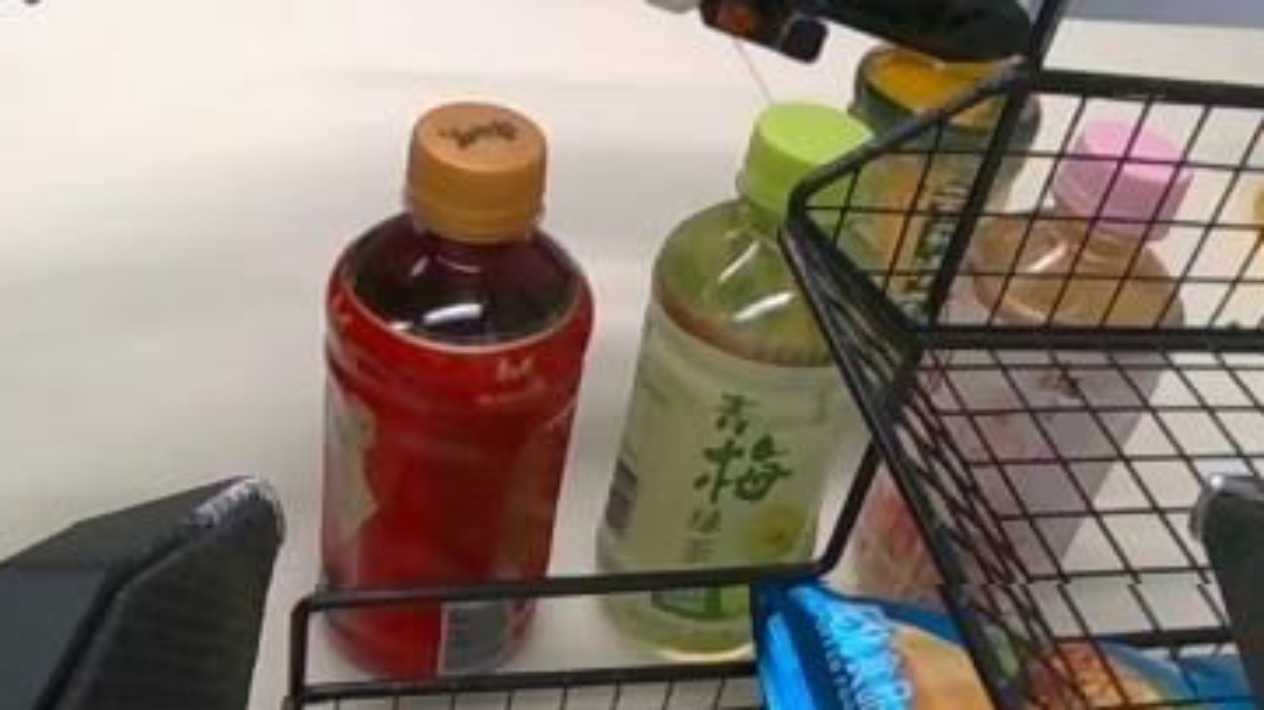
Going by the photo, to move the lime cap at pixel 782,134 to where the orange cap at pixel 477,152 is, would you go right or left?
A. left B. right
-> A.
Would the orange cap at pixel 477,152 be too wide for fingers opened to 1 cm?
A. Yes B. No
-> A.
